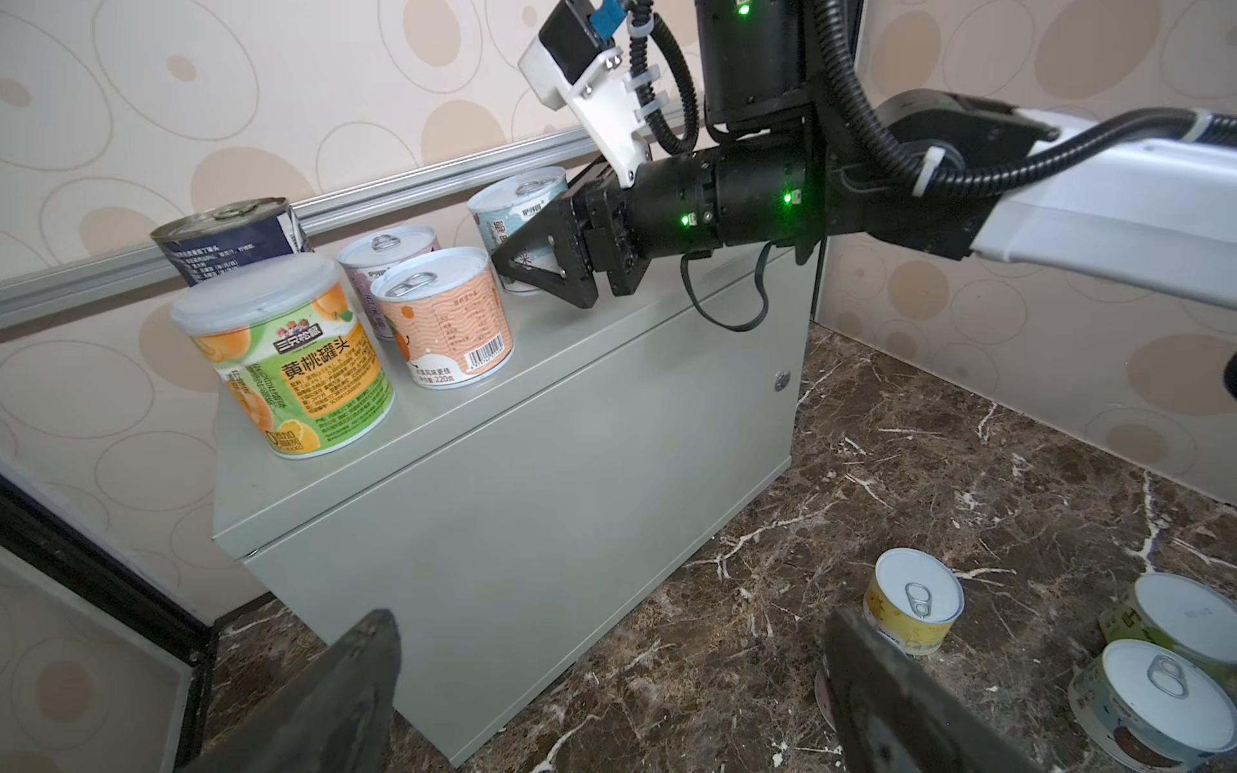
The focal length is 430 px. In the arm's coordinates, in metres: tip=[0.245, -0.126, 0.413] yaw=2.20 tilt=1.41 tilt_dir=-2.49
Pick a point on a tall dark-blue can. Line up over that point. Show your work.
Tall dark-blue can: pixel (238, 234)
Where the gripper would land: below the image
Gap right in the image ≈ -0.214 m
Gap up in the image ≈ 0.212 m
Image right, in the arm's axes = (cos(yaw), sin(yaw)) = (cos(2.20), sin(2.20)) = (-0.589, 0.808)
Image up, in the arm's axes = (-sin(yaw), cos(yaw)) = (-0.808, -0.589)
Move = gap right · image right + gap up · image up = -0.214 · (-0.589, 0.808) + 0.212 · (-0.808, -0.589) = (-0.045, -0.298) m
New position = tip + move = (0.245, -0.126) + (-0.045, -0.298) = (0.200, -0.424) m
Distance to move = √((-0.045)² + (-0.298)²) = 0.301 m
Lined up before moving (within 0.02 m)? 0.301 ≥ 0.02, so no
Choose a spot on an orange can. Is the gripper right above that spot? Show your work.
Orange can: pixel (435, 294)
Where the gripper would land: below the image
Gap right in the image ≈ -0.102 m
Gap up in the image ≈ 0.189 m
Image right, in the arm's axes = (cos(yaw), sin(yaw)) = (cos(2.20), sin(2.20)) = (-0.589, 0.808)
Image up, in the arm's axes = (-sin(yaw), cos(yaw)) = (-0.808, -0.589)
Move = gap right · image right + gap up · image up = -0.102 · (-0.589, 0.808) + 0.189 · (-0.808, -0.589) = (-0.093, -0.194) m
New position = tip + move = (0.245, -0.126) + (-0.093, -0.194) = (0.152, -0.320) m
Distance to move = √((-0.093)² + (-0.194)²) = 0.215 m
Lined up (within 0.02 m)? 0.215 ≥ 0.02, so no
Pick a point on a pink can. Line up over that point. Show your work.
Pink can: pixel (401, 243)
Where the gripper would land: below the image
Gap right in the image ≈ -0.167 m
Gap up in the image ≈ 0.299 m
Image right, in the arm's axes = (cos(yaw), sin(yaw)) = (cos(2.20), sin(2.20)) = (-0.589, 0.808)
Image up, in the arm's axes = (-sin(yaw), cos(yaw)) = (-0.808, -0.589)
Move = gap right · image right + gap up · image up = -0.167 · (-0.589, 0.808) + 0.299 · (-0.808, -0.589) = (-0.143, -0.311) m
New position = tip + move = (0.245, -0.126) + (-0.143, -0.311) = (0.102, -0.437) m
Distance to move = √((-0.143)² + (-0.311)²) = 0.342 m
Lined up before moving (within 0.02 m)? 0.342 ≥ 0.02, so no
